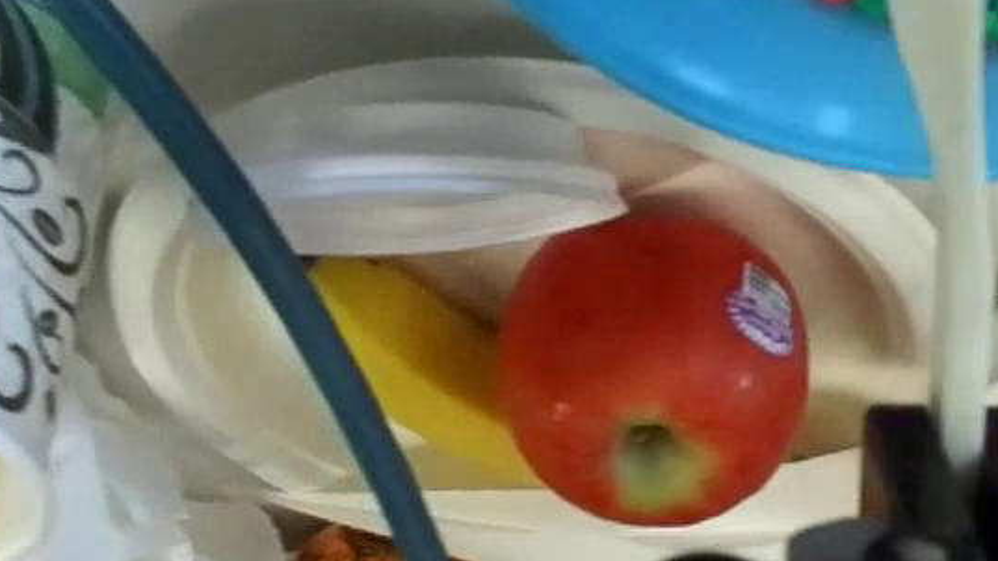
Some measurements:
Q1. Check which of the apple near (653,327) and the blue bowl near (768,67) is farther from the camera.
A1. the apple

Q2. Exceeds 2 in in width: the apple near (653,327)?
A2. yes

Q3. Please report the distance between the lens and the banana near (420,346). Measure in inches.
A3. 13.7 in

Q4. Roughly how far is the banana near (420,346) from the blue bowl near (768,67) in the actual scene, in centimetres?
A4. 15.6 cm

